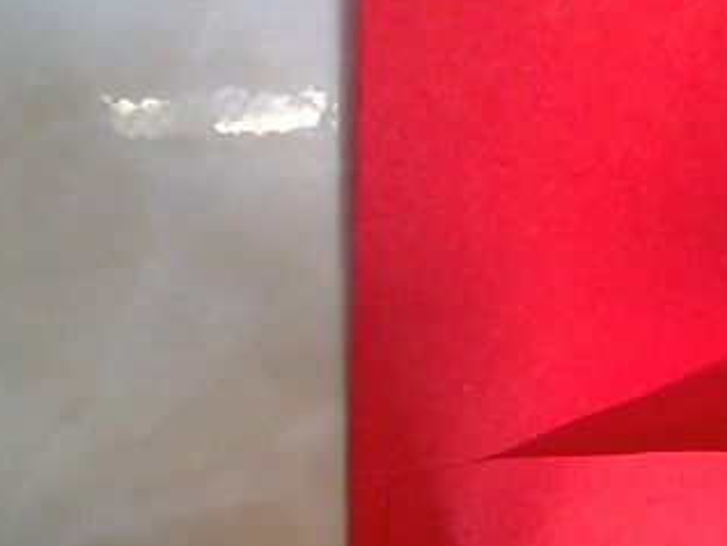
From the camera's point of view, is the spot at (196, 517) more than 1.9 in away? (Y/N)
Y
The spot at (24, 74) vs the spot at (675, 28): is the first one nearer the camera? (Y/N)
Y
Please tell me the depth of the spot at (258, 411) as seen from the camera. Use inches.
About 3.1 in.
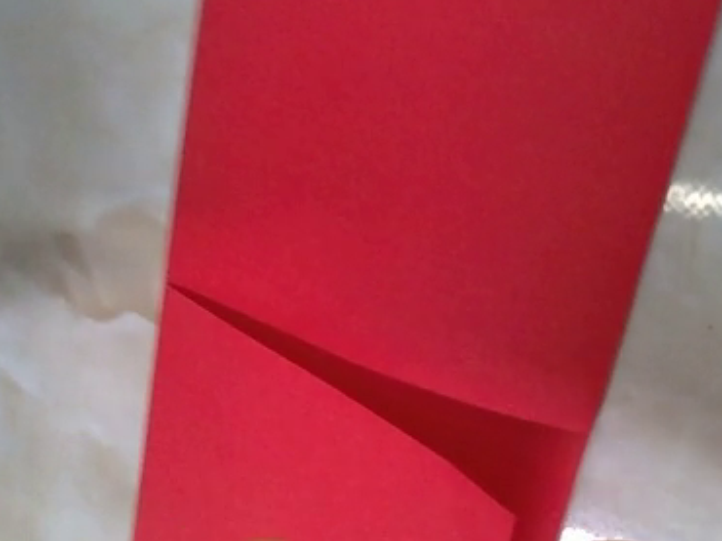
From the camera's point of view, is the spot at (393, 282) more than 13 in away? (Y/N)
N
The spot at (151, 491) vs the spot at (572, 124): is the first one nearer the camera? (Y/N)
N
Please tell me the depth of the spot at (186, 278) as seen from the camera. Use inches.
About 6.4 in.
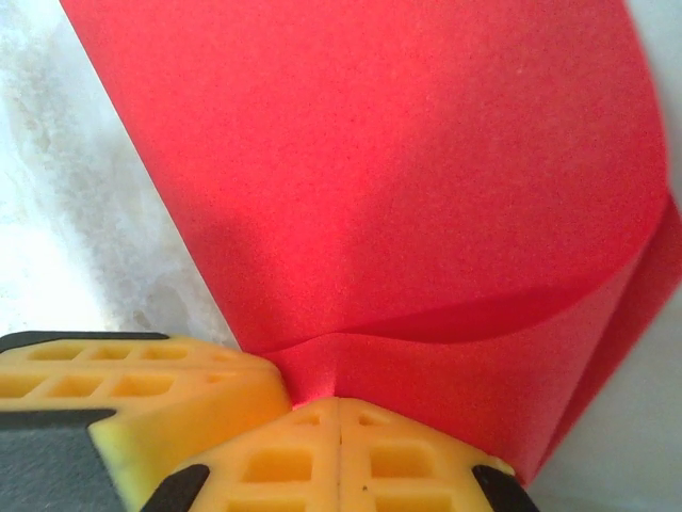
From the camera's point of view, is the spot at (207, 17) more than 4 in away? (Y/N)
N
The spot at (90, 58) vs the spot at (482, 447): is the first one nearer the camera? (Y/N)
N
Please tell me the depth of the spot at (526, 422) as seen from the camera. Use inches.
About 2.5 in.
